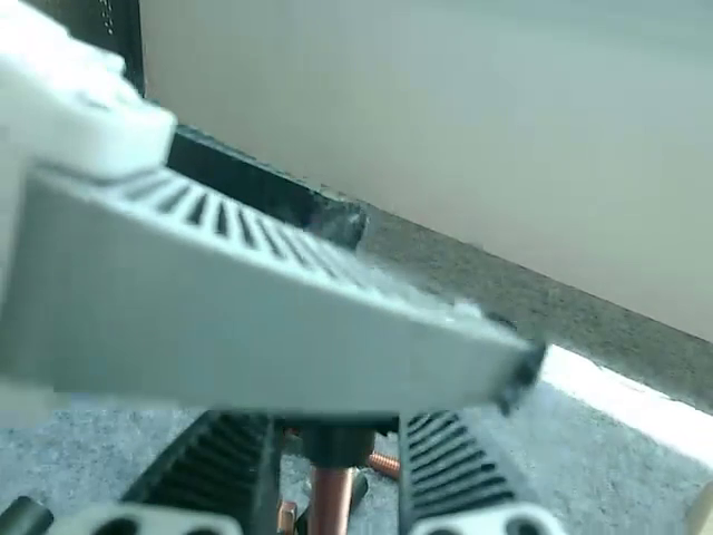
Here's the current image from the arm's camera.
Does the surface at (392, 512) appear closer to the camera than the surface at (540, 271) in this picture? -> Yes
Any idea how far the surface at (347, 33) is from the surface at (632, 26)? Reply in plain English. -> Around 26.7 cm, point to point.
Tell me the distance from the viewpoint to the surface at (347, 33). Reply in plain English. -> The surface at (347, 33) sits about 51.7 cm away.
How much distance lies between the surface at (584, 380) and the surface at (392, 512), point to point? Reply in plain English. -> My estimate is 18.0 cm.
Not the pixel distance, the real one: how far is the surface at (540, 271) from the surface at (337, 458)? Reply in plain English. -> I get 41.0 cm.
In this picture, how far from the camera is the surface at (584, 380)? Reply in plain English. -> 34.9 cm.
